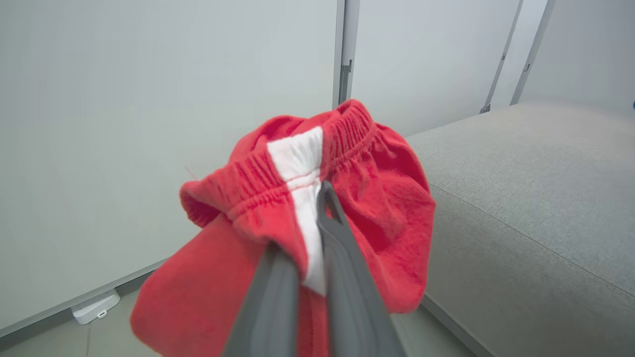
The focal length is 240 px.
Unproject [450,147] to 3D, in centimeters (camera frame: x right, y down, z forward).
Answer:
(29.4, -5.2, 53.6)

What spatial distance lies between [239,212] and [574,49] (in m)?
1.475

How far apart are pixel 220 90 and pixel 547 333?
2.321 ft

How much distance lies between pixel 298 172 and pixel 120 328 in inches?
29.56

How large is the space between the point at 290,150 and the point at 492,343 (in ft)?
1.717

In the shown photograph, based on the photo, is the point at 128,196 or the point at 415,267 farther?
the point at 128,196

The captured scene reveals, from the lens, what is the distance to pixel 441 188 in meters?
0.448

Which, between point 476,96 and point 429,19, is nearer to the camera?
point 429,19

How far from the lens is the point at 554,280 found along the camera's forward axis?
1.018 feet

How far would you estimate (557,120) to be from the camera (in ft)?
2.180

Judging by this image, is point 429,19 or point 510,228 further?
point 429,19

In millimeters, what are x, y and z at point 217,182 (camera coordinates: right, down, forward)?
(-35, 4, 85)

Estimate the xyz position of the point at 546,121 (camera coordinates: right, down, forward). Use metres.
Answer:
(0.640, -0.139, 0.658)

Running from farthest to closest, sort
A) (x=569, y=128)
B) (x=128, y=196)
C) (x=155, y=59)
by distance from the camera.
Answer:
(x=569, y=128) → (x=128, y=196) → (x=155, y=59)

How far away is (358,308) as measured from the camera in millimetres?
54

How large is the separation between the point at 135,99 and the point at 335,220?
534mm

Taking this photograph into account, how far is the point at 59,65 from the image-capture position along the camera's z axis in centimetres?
37.0

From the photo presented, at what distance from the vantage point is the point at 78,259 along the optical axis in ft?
1.654

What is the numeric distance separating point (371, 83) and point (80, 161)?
0.777 meters

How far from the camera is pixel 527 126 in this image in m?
0.623

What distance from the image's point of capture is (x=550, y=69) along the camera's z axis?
1.028 m

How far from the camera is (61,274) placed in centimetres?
49.4

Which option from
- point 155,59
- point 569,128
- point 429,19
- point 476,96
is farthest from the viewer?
point 476,96
